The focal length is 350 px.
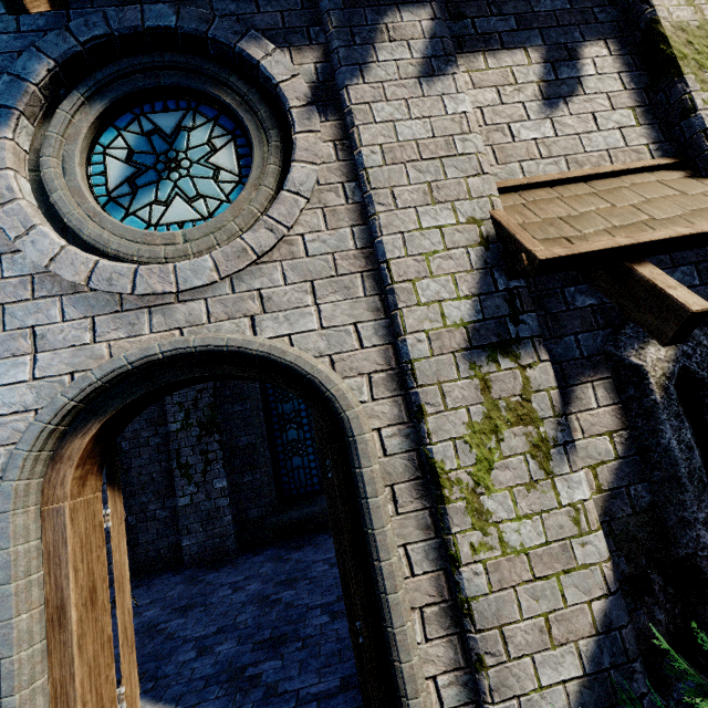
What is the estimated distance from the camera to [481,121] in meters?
3.06

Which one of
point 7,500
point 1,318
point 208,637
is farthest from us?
point 208,637

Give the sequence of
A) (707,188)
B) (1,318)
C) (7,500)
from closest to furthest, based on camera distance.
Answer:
(7,500) < (1,318) < (707,188)

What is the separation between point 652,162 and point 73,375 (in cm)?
483

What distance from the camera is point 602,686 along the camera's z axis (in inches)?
82.7

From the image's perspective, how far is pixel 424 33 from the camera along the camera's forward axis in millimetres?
2936

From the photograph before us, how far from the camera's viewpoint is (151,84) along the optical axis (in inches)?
116

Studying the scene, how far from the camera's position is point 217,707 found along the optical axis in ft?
10.0

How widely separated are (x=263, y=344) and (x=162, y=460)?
662 centimetres

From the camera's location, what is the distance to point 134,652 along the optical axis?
98.0 inches

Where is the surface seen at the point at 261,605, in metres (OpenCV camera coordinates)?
(-1.24, 3.37, 4.73)

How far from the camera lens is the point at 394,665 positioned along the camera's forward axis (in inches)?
82.0

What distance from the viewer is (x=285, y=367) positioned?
7.83ft

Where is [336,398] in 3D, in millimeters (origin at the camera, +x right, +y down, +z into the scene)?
(-111, 289, 2287)

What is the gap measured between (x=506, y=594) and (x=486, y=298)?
1.90 metres

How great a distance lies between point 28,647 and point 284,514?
18.0 ft

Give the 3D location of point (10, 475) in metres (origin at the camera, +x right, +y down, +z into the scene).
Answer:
(-2.01, 0.71, 2.07)

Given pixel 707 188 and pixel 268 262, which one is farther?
pixel 707 188

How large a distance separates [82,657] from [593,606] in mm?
3128

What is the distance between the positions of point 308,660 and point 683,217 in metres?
4.93

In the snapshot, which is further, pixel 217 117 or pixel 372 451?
pixel 217 117

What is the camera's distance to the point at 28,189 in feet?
8.63

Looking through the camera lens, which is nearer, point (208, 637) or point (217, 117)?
point (217, 117)
